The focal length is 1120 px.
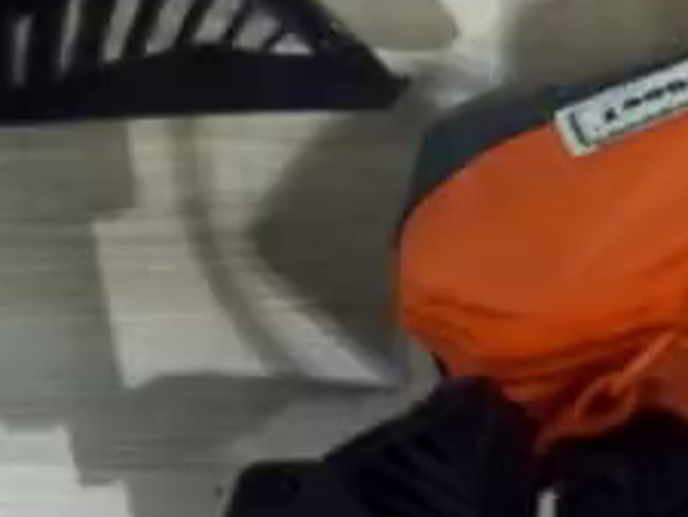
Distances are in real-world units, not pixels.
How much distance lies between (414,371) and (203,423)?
58 millimetres

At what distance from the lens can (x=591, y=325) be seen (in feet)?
0.621

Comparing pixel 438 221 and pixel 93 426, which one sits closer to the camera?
pixel 438 221

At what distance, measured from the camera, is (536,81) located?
269 mm

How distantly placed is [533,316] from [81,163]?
0.143 m

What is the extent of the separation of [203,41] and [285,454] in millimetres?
146

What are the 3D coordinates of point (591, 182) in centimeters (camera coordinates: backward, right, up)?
(-20.4, 4.6, 1.4)

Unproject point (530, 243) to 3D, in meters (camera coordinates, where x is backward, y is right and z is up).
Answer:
(-0.199, 0.033, 0.003)

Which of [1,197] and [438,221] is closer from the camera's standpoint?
[438,221]

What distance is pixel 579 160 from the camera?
20.9 centimetres

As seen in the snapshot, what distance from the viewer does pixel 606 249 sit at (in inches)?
7.64

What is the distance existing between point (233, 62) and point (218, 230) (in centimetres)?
10.5

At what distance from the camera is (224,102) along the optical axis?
0.635 ft

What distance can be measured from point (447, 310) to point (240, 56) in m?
0.054

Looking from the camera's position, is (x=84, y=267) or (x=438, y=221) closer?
(x=438, y=221)

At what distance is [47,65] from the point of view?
0.184 metres

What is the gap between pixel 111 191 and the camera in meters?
0.293

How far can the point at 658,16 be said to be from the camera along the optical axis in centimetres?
26.1

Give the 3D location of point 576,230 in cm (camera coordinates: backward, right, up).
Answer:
(-19.8, 4.2, 0.5)

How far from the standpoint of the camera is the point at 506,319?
7.49 inches
